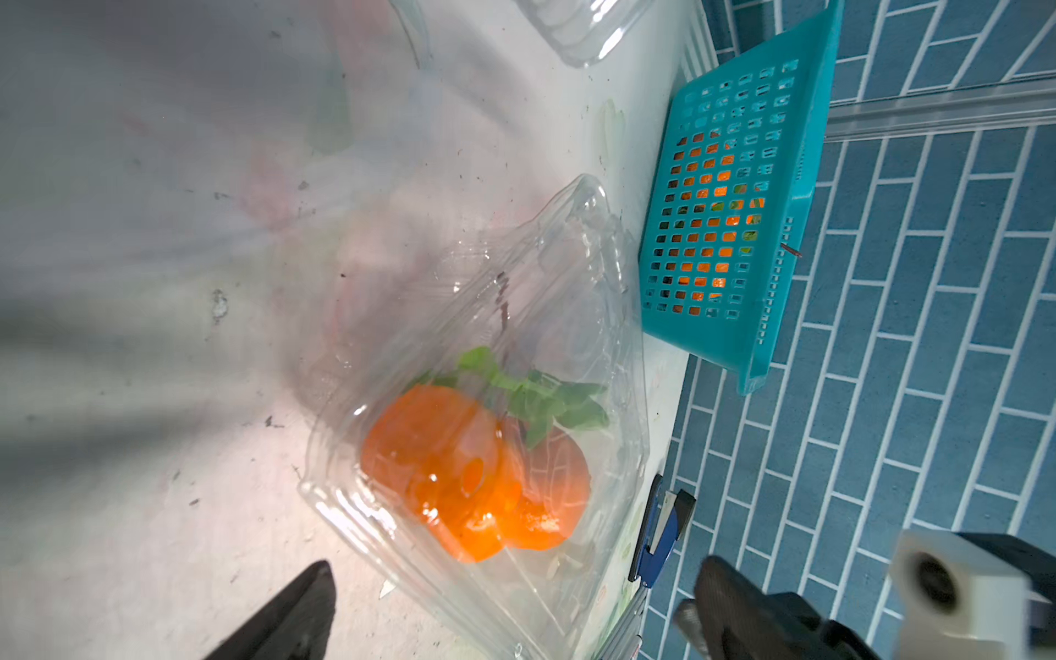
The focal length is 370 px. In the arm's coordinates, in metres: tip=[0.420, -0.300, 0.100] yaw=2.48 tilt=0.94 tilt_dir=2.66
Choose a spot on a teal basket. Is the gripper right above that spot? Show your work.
Teal basket: pixel (749, 115)
Where the gripper would land: (342, 447)
Offset right in the picture ≈ 0.286 m
Offset up in the picture ≈ 0.144 m
Picture right, in the arm's axes = (cos(yaw), sin(yaw)) = (cos(2.48), sin(2.48)) = (-0.789, 0.614)
Picture up, in the arm's axes = (-sin(yaw), cos(yaw)) = (-0.614, -0.789)
Move = offset right × picture right + offset up × picture up = 0.286 × (-0.789, 0.614) + 0.144 × (-0.614, -0.789) = (-0.314, 0.062) m
New position = tip + move = (0.420, -0.300) + (-0.314, 0.062) = (0.106, -0.238) m
Distance to move = √((-0.314)² + 0.062²) = 0.320 m
Lined up (within 0.02 m)? 0.320 ≥ 0.02, so no
